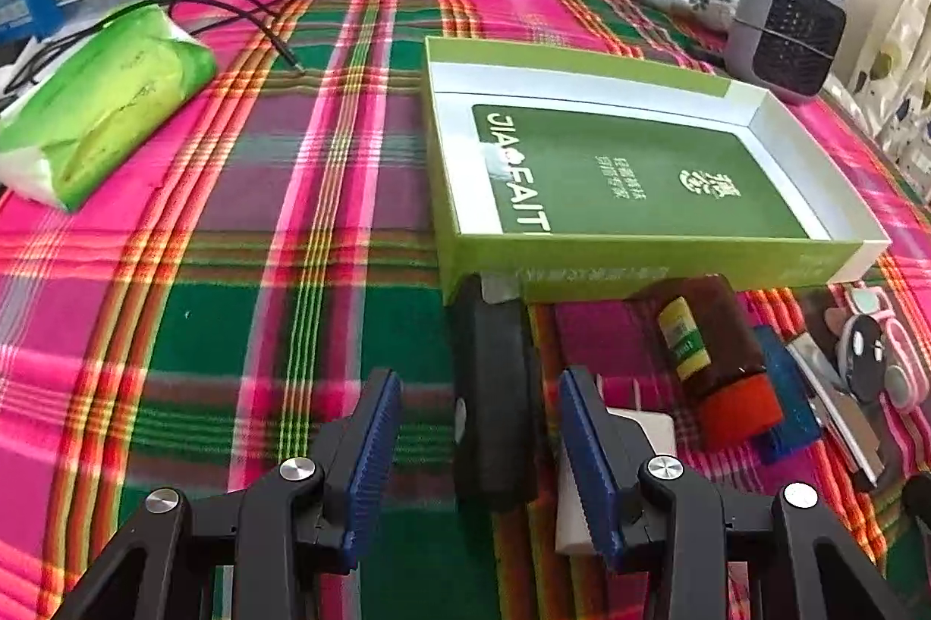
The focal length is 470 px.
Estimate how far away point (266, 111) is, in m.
0.223
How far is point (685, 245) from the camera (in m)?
0.150
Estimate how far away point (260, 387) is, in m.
0.131
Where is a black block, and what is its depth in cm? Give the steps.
Position in the image: (493, 396)
Edges: (454, 396), (540, 392)
Size in the image = √((540 - 454)² + (396 - 392)²) = 86 px
Actual size ≈ 2.3 cm
Depth = focal length · actual size / size in the image = 470 · 2.3 / 86 = 12.6 cm
